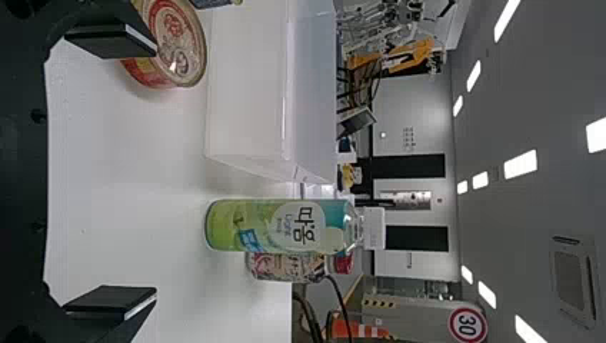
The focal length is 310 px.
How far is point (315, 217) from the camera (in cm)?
27.5
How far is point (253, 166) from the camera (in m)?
0.365
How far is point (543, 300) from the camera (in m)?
3.810
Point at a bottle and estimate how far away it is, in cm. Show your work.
Position in the image: (275, 226)
Edges: (206, 227), (360, 227)
Span in the image = 360 - 206 = 154 px
True span ~ 15.3 cm
Distance from the camera = focal length * true span / span in the image = 310 * 15.3 / 154 = 30.8 cm
